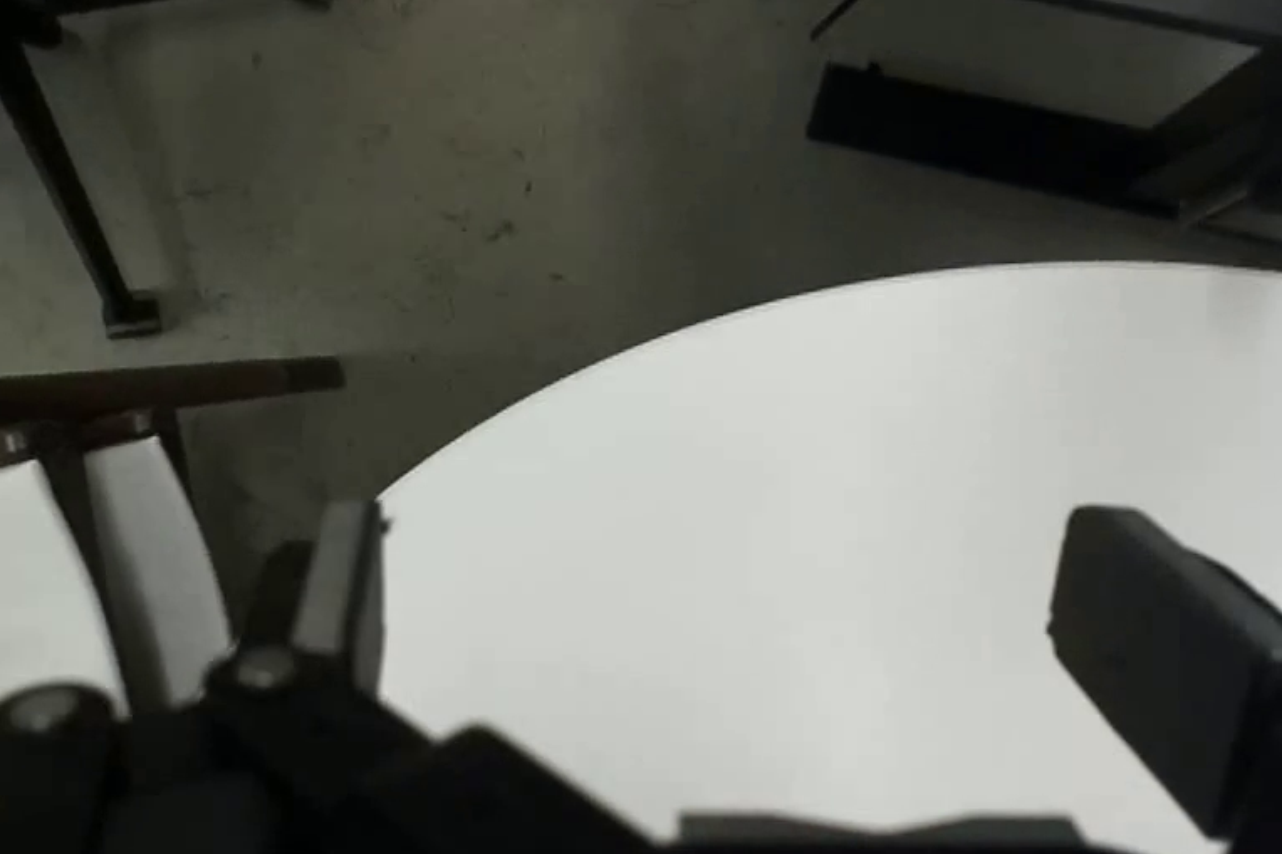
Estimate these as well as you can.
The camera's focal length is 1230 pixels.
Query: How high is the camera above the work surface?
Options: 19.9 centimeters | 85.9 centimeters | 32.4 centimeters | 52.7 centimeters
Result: 52.7 centimeters
